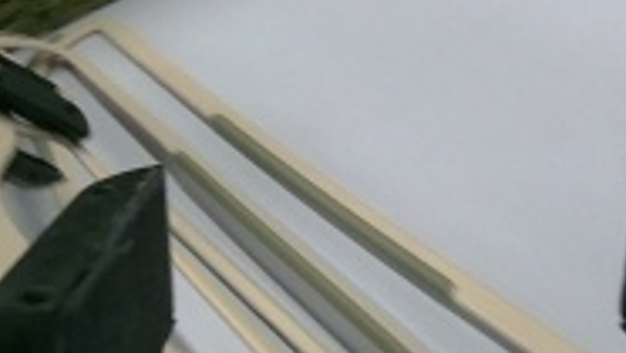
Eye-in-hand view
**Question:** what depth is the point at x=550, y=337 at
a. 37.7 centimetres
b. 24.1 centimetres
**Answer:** b

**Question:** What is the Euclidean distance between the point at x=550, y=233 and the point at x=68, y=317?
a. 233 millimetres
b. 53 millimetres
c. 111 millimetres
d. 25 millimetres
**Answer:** a

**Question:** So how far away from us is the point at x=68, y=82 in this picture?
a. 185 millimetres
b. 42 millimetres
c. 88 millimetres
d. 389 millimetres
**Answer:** d

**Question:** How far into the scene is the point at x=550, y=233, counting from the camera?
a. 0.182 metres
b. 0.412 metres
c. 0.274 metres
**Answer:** c

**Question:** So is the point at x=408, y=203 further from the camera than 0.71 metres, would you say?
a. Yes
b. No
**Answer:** b

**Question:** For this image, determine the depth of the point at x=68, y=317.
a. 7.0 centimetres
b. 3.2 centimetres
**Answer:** a

